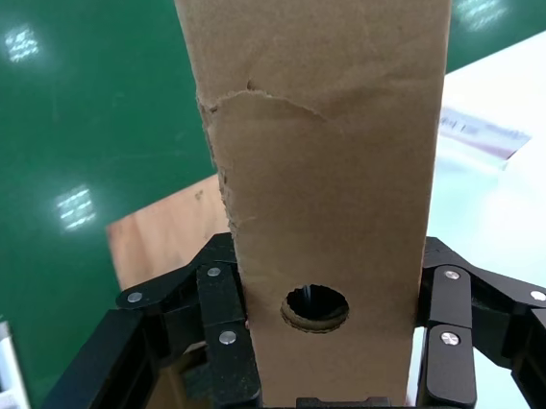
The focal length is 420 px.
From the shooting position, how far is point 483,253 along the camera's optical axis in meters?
0.561

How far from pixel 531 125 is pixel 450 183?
13.8cm

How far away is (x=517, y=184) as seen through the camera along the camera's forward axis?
56.0cm

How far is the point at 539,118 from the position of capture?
57.0 cm

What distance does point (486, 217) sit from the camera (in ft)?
1.854

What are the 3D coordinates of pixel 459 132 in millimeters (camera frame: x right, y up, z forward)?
(262, 101, 579)

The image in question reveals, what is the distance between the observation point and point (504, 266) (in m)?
0.554

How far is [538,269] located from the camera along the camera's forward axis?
1.780 feet

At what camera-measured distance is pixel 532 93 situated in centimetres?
57.8

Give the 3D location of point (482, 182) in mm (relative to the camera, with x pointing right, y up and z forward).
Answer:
(292, 30, 573)

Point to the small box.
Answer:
(322, 148)

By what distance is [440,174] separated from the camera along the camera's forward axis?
1.953 ft
